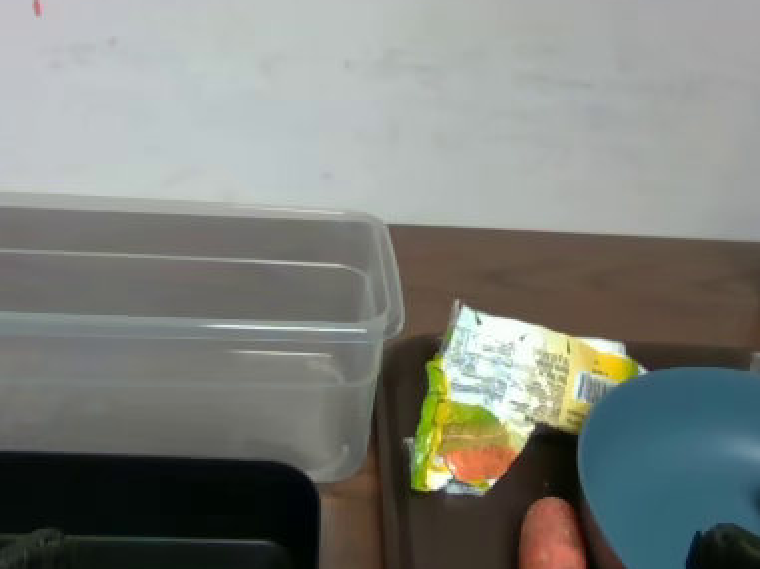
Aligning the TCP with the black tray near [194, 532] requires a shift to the left.
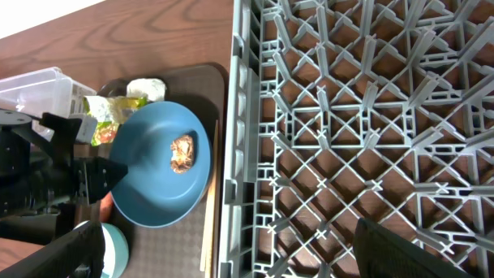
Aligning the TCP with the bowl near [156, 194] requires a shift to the left.
